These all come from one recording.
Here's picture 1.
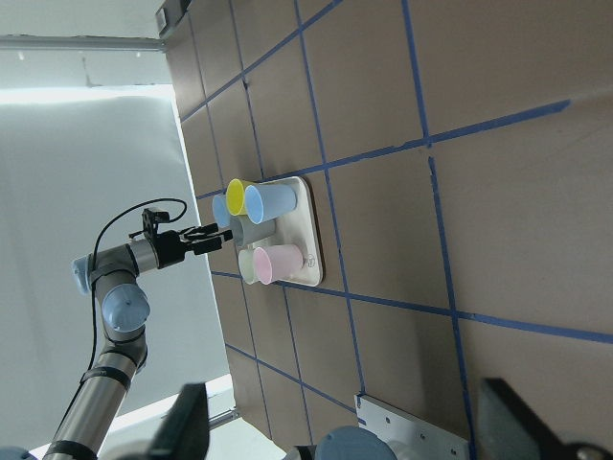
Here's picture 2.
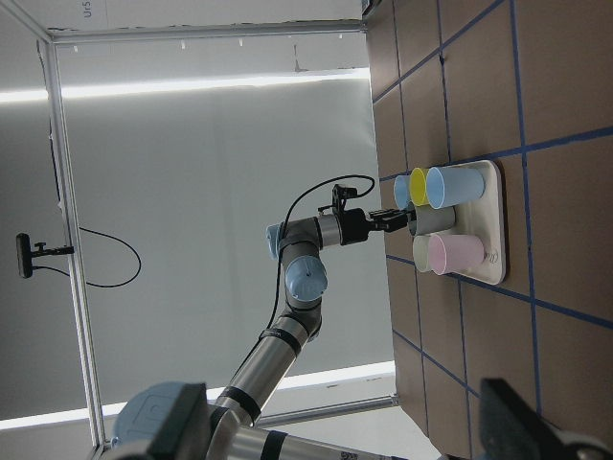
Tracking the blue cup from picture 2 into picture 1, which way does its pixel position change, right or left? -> left
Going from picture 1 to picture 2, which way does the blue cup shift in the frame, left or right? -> right
